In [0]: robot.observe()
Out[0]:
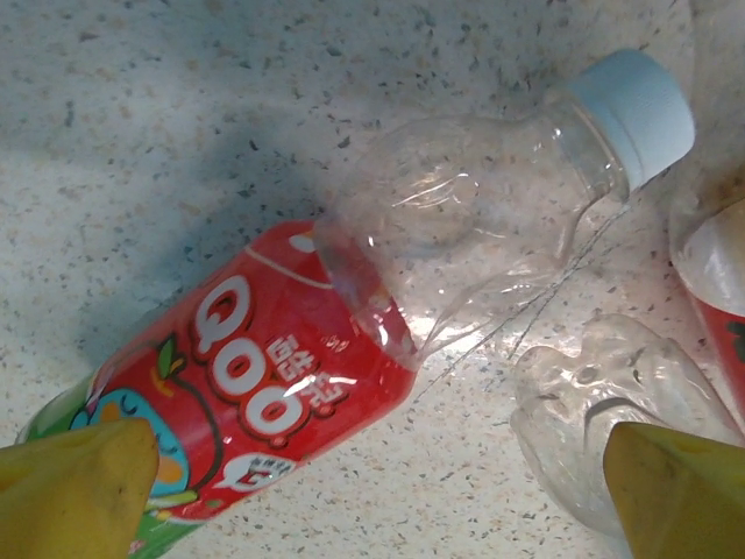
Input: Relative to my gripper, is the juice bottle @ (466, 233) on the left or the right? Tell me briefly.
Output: Right!
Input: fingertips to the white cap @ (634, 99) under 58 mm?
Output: No
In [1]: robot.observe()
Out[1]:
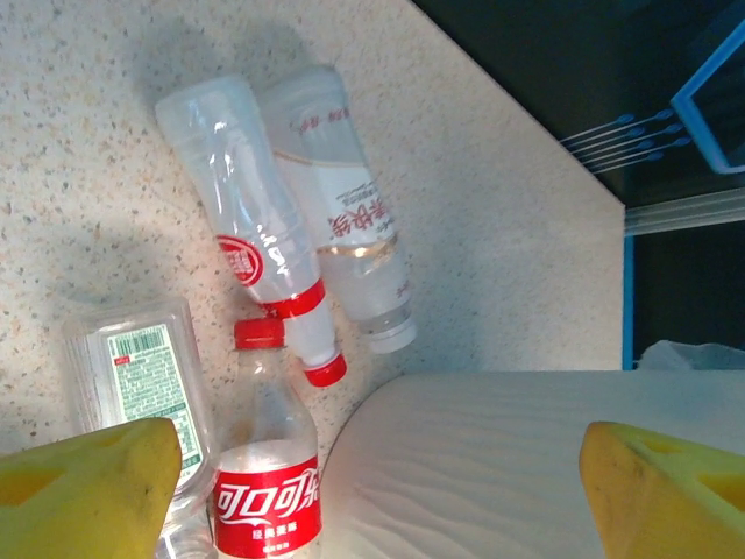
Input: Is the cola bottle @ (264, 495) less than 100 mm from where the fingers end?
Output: No
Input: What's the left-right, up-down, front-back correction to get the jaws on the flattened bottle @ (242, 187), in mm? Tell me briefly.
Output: Go 78 mm left, 3 mm up and 183 mm forward.
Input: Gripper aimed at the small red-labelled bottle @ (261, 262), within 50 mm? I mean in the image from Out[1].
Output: No
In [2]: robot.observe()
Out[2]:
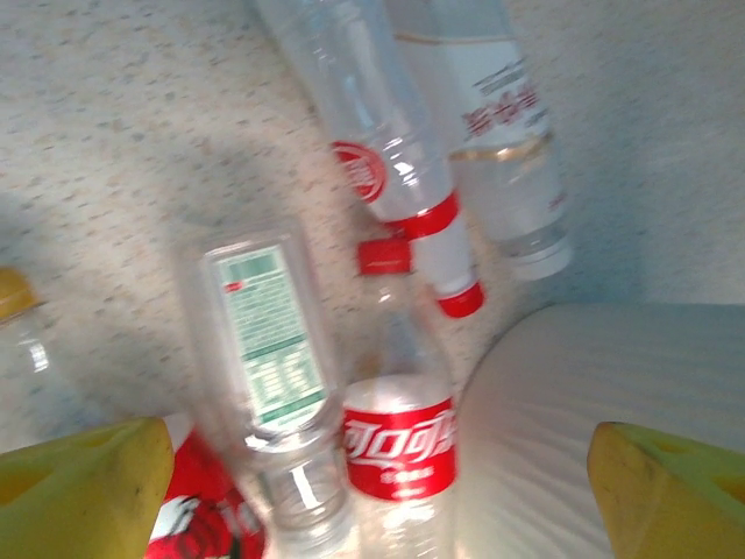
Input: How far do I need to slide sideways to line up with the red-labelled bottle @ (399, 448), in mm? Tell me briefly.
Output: Should be 10 mm right.
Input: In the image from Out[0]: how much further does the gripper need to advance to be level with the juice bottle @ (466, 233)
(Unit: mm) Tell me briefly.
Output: Close to 73 mm.
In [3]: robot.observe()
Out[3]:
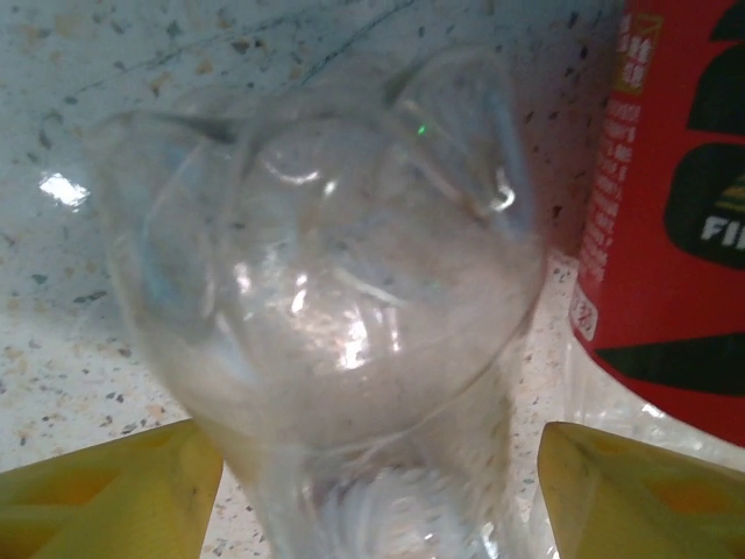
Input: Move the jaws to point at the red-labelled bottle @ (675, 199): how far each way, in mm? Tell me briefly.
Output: Translate 44 mm right and 53 mm up.
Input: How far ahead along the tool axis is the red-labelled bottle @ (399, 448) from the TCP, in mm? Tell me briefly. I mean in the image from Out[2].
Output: It's 89 mm.
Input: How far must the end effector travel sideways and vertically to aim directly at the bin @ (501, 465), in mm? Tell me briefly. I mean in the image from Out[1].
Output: Needs 66 mm right and 126 mm down to point at the bin @ (501, 465).
